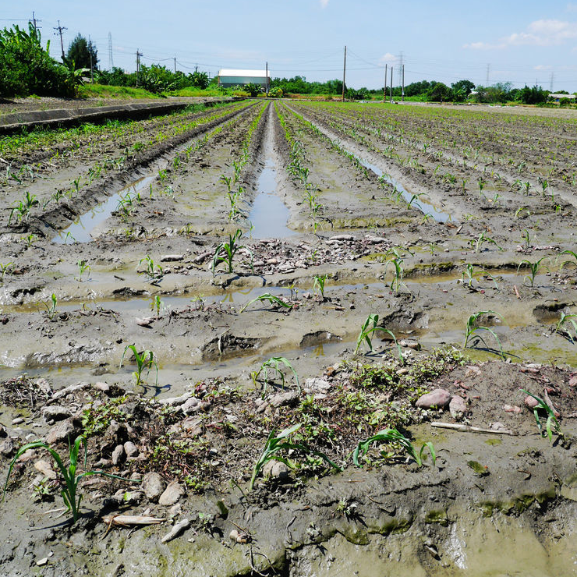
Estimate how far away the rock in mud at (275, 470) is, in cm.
250.0
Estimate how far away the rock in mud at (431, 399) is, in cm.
312.7
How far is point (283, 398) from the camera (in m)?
3.094
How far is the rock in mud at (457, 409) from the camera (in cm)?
306.0
